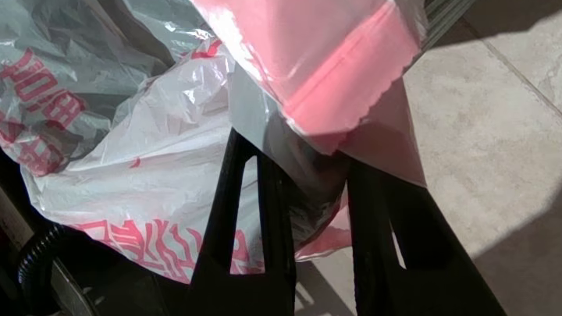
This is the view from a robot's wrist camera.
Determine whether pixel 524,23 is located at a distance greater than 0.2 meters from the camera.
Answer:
Yes.
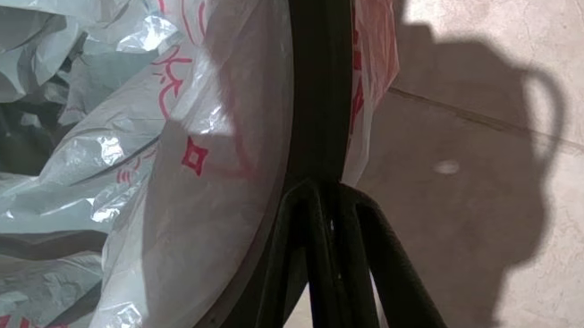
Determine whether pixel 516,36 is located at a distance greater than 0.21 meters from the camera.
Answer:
Yes.
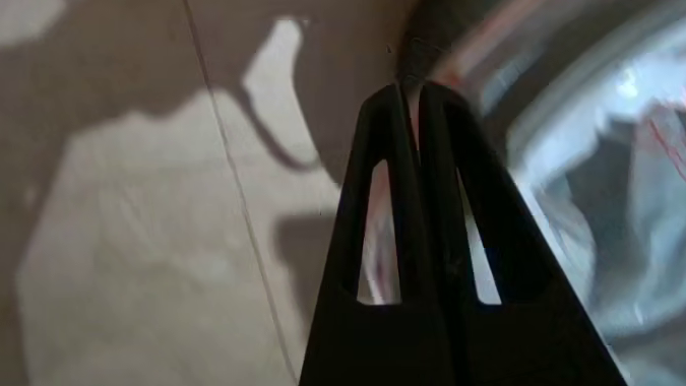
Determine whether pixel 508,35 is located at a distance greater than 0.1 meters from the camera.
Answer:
Yes.
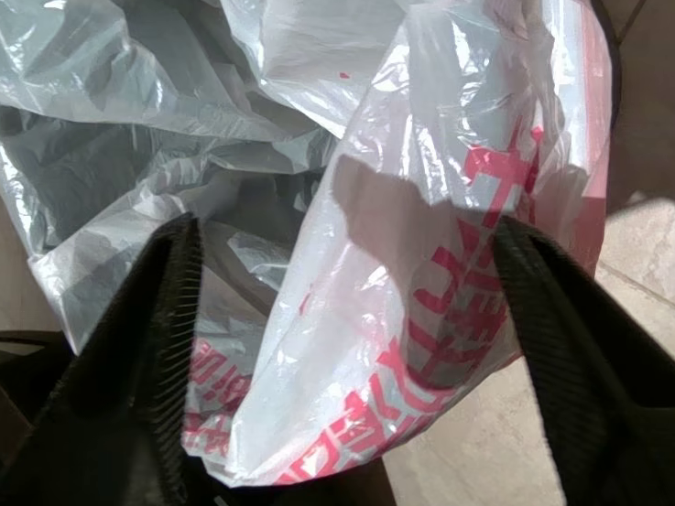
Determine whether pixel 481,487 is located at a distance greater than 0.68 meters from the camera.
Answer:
No.
